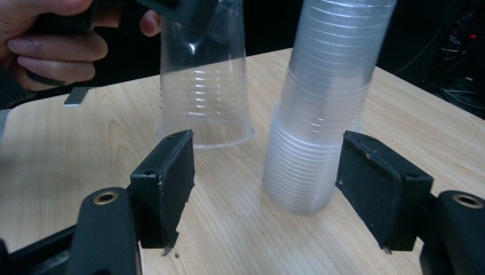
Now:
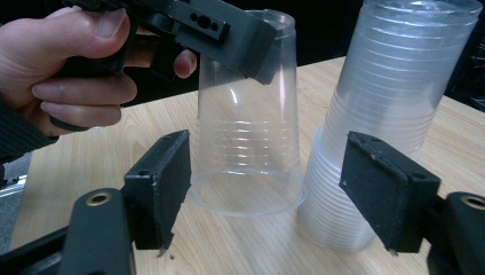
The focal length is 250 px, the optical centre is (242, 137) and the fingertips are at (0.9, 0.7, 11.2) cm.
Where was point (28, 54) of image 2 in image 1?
[2, 9]
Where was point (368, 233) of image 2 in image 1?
[322, 196]
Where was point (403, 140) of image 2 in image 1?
[344, 108]
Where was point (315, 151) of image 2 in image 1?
[274, 124]
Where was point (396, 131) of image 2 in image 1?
[339, 100]
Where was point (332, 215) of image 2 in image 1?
[290, 181]
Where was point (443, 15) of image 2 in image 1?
out of view
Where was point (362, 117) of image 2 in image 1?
[310, 89]
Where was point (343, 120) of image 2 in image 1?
[295, 93]
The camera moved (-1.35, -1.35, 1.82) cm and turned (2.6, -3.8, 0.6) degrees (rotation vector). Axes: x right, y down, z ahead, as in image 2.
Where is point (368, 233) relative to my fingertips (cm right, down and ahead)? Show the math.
Same point in image 1: (322, 196)
Lens distortion: small, but the parallax is too slight for a reliable depth
Depth by eye ≈ 19.3 cm
Right of the camera ≈ 9.9 cm
Down from the camera ≈ 7.5 cm
From the fingertips = (right, down, depth) - fingertips = (9.9, 7.5, 19.3) - (0.9, 0.7, 11.2) = (9.0, 6.8, 8.1) cm
Between the fingers? no
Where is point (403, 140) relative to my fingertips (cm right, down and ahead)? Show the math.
Same point in image 1: (344, 108)
Lens distortion: small
Corrected for the turn = (344, 108) rotated by (-2.6, 3.8, -0.6) degrees = (363, 118)
Disparity in x = 363 - 403 = -40 px
Pixels from centre = 363 - 242 = 121 px
Depth = (focal length * move right - pixels from centre * move ahead) / disparity = (250 * (-1.35) - 121 * 1.82) / (-40) = (-337.5 - 220.22) / (-40) = -557.72 / (-40) = 13.9 cm
Right of the camera ≈ 9.1 cm
Down from the camera ≈ 0.2 cm
From the fingertips = (right, down, depth) - fingertips = (9.1, 0.2, 13.9) - (0.9, 0.7, 11.2) = (8.2, -0.5, 2.7) cm
Between the fingers? no
